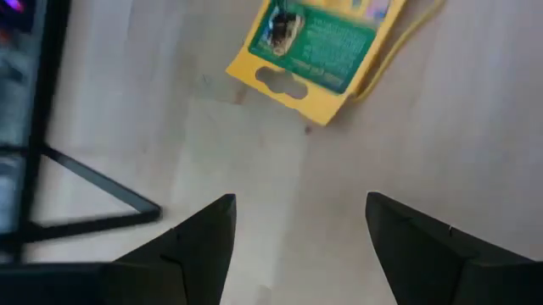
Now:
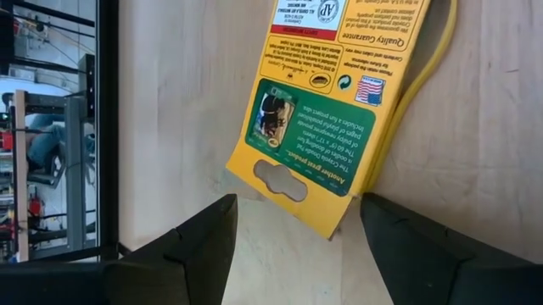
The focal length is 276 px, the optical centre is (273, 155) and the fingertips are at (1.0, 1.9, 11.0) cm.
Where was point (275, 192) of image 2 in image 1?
[276, 92]
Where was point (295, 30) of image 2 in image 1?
out of view
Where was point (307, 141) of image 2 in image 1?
[313, 49]
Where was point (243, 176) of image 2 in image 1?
[244, 80]
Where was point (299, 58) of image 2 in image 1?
out of view
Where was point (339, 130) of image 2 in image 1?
[345, 39]
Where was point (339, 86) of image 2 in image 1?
[351, 3]
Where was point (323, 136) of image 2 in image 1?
[329, 45]
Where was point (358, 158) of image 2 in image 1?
[358, 63]
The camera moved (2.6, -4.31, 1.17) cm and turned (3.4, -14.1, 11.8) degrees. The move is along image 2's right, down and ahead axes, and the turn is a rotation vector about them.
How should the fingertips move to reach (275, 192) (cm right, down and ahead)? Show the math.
Match in image 1: (276, 92)
Lens distortion: small
Without the rotation = (276, 92) rotated by (-3.4, 14.1, -11.8) degrees = (333, 101)
Disparity in y = 101 - 192 = -91 px
Pixels from centre = 101 - 155 = -54 px
Depth = (focal length · move down - pixels from centre · move ahead) / disparity = (276 · (-4.31) - (-54) · 1.17) / (-91) = (-1189.56 - (-63.18)) / (-91) = -1126.38 / (-91) = 12.4 cm
Right of the camera = (x - centre x) · depth / focal length = (275 - 273) · 12.4 / 276 = 0.1 cm
Down from the camera = (y - centre y) · depth / focal length = (192 - 155) · 12.4 / 276 = 1.7 cm
Offset = (right, down, depth) - fingertips = (0.1, 1.7, 12.4) - (1.0, 1.9, 11.0) = (-0.9, -0.2, 1.4) cm
Between the fingers? maybe
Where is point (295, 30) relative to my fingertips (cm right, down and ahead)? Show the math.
Match in image 1: out of view, so can't triangulate
Estimated depth ≈ 11.2 cm
Right of the camera = (x - centre x) · depth / focal length = (295 - 273) · 11.2 / 276 = 0.9 cm
Down from the camera = (y - centre y) · depth / focal length = (30 - 155) · 11.2 / 276 = -5.1 cm
Offset = (right, down, depth) - fingertips = (0.9, -5.1, 11.2) - (1.0, 1.9, 11.0) = (-0.1, -7.0, 0.2) cm
Between the fingers? no
